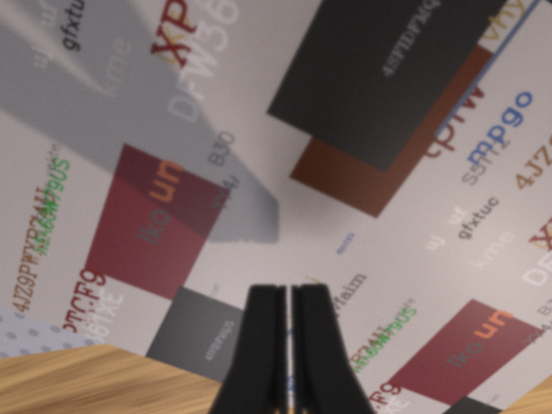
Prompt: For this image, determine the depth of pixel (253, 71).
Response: 88 millimeters

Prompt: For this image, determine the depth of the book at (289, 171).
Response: 100 millimeters

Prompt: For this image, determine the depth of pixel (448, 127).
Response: 93 millimeters

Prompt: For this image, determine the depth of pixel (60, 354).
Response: 182 millimeters

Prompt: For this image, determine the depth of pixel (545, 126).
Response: 91 millimeters

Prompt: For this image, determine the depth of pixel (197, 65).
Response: 88 millimeters

